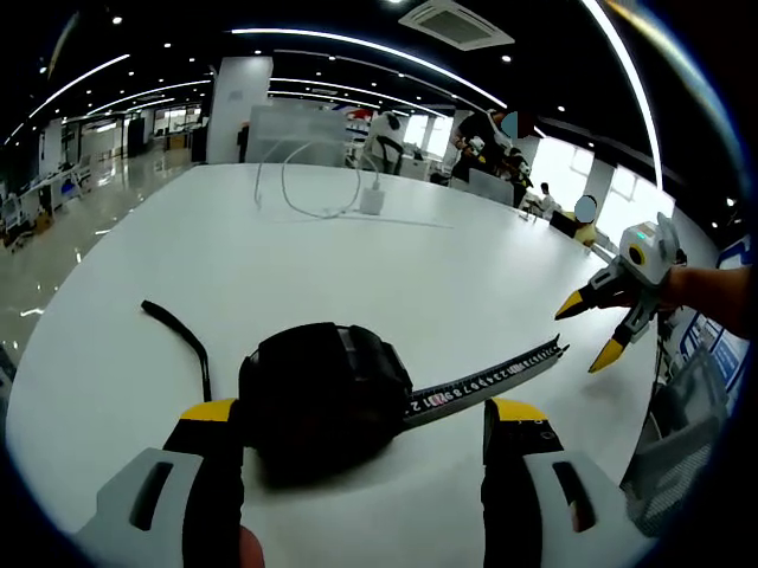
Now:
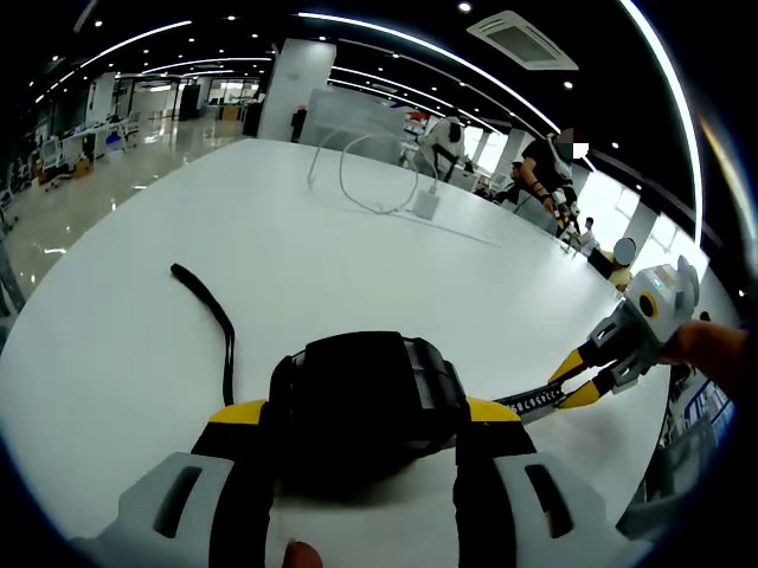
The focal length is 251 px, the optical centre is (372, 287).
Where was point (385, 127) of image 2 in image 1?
[328, 130]
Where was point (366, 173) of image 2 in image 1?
[313, 180]
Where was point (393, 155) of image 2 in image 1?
[339, 157]
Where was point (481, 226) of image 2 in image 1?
[431, 211]
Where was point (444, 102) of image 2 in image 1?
[386, 95]
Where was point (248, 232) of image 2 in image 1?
[205, 259]
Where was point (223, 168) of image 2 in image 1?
[175, 201]
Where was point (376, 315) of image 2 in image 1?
[332, 314]
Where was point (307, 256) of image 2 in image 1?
[262, 271]
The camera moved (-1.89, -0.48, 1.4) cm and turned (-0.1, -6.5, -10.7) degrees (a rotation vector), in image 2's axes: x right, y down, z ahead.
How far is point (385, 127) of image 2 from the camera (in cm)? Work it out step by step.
In image 1: (328, 130)
Lens distortion: too large to triangulate
Depth by eye ≈ 98.5 cm
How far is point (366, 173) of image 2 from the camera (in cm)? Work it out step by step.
In image 1: (313, 180)
Lens distortion: too large to triangulate
Depth by eye ≈ 69.9 cm
